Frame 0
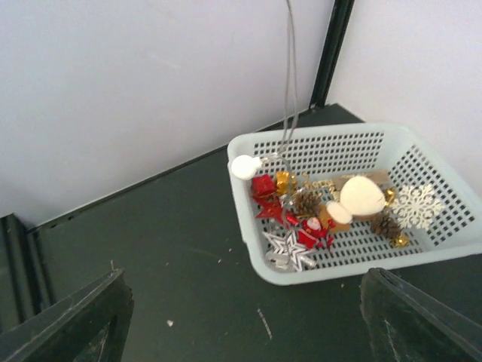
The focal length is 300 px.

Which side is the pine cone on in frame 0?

right

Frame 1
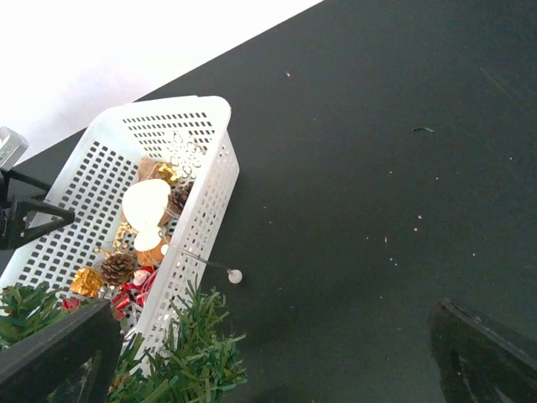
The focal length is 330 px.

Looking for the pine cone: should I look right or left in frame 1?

left

